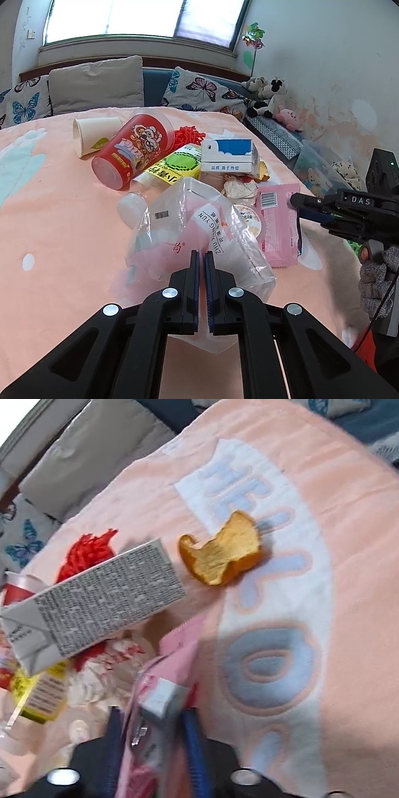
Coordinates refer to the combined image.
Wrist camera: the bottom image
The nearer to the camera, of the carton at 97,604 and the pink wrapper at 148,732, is the pink wrapper.
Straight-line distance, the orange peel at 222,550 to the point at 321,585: eight centimetres.
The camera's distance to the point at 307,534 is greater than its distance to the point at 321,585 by three centimetres.
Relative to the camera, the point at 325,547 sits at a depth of nineteen centimetres.
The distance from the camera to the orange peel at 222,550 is twenty-two centimetres.
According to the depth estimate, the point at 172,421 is one hundred four centimetres from the camera.
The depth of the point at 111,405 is ninety-three centimetres.
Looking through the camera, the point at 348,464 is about twenty-two centimetres away.
